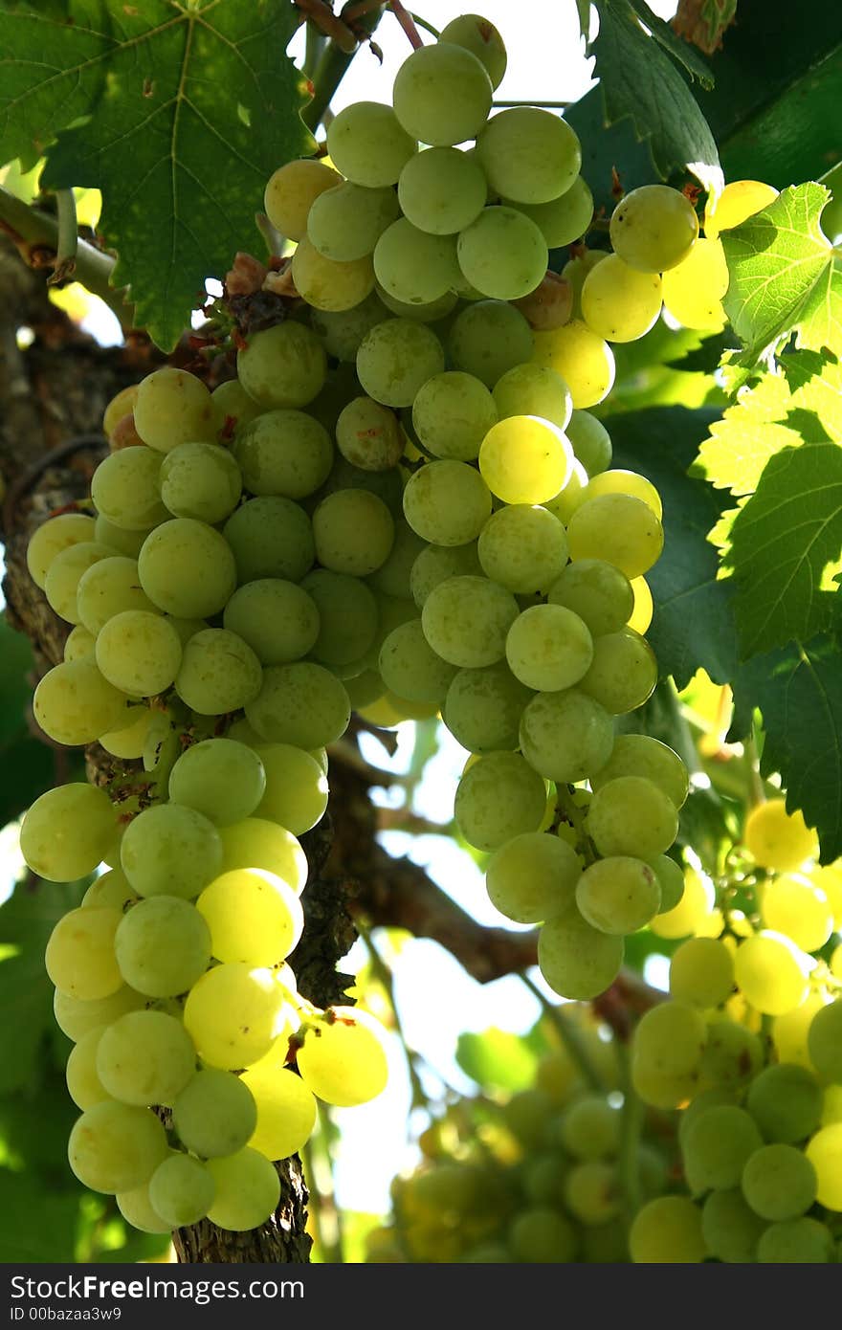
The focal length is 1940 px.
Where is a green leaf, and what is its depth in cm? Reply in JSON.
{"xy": [684, 543], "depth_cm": 44.5}
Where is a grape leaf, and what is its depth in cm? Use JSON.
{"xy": [784, 276], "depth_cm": 39.5}
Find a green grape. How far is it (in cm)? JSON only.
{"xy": [343, 1057], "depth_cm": 32.8}
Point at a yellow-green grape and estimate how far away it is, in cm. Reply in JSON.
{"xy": [234, 1015], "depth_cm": 30.7}
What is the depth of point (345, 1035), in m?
0.33
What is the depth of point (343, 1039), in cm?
32.8
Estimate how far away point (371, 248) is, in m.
0.35
